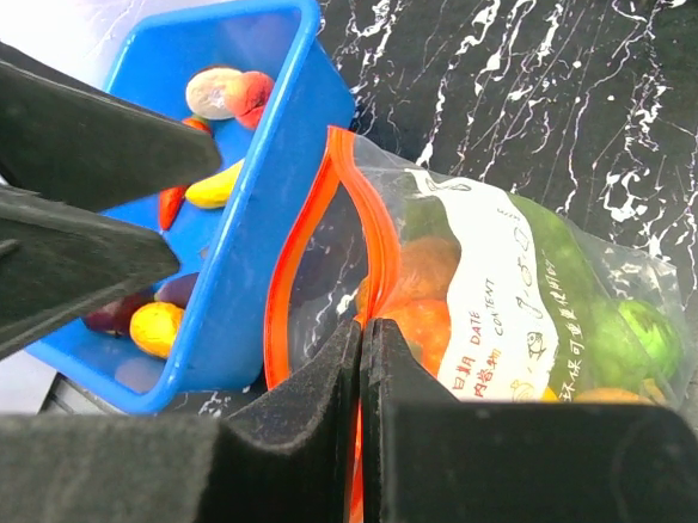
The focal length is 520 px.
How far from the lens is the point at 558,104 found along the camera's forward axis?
0.431 m

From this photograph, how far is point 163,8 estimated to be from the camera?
70.0 centimetres

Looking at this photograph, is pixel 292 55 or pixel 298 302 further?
pixel 298 302

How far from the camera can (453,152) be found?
476 millimetres

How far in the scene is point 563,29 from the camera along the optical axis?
451 millimetres

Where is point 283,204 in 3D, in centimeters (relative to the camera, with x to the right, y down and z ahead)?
(-5.8, -5.2, 48.1)

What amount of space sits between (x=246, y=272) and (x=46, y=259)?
1.070 feet

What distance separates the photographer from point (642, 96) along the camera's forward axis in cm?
39.2

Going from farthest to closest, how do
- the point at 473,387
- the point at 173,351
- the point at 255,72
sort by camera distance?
the point at 255,72
the point at 173,351
the point at 473,387

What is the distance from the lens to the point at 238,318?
462 mm

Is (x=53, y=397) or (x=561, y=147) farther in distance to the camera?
(x=53, y=397)

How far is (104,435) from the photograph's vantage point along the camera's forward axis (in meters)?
0.035

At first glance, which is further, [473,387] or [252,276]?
[252,276]

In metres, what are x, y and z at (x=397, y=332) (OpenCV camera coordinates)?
(0.013, 0.018, 0.131)

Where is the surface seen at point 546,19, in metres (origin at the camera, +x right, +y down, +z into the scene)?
(0.183, -0.224, 0.465)

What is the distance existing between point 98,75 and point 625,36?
0.591 meters

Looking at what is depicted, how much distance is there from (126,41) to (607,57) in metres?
0.524

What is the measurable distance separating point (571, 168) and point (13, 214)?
1.270 ft

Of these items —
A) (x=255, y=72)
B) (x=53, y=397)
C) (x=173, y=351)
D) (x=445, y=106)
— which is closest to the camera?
(x=173, y=351)

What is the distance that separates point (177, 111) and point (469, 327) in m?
0.603

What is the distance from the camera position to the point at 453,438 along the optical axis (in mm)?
33

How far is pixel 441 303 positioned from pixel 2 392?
0.699m

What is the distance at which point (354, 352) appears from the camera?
0.126 m
